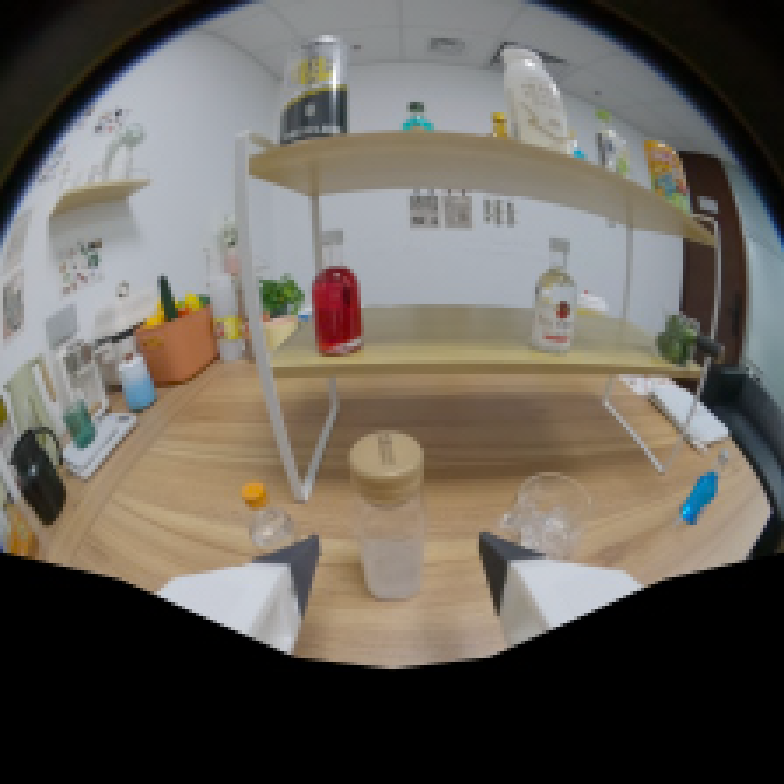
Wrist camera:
### Wider than 16 mm? I mean the tan wooden lid at <386, 467>.
yep

### what's the real distance the small green plant at <278, 299> to the tan wooden lid at <386, 467>
Tell me briefly.
1345 mm

### Which of the tan wooden lid at <386, 467> or the small green plant at <278, 299> is the shorter distance from the camera? Answer in a sentence.
I'd say the tan wooden lid.

